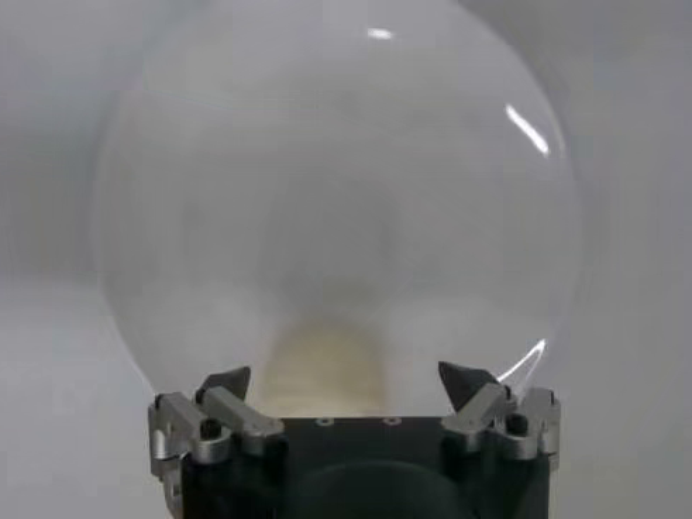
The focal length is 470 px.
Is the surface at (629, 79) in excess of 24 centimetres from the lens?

Yes

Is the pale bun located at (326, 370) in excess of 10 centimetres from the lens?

Yes

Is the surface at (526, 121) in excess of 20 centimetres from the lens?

Yes

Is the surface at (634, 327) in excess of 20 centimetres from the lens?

Yes

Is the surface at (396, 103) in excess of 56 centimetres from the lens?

No

